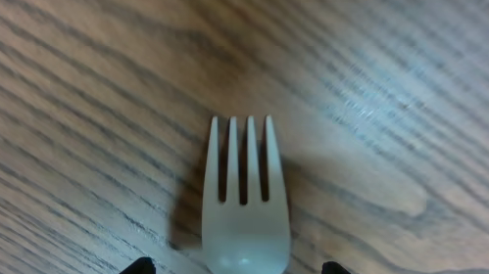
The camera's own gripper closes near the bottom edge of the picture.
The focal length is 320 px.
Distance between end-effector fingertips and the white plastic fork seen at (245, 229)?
I'd put it at 0.013 meters.
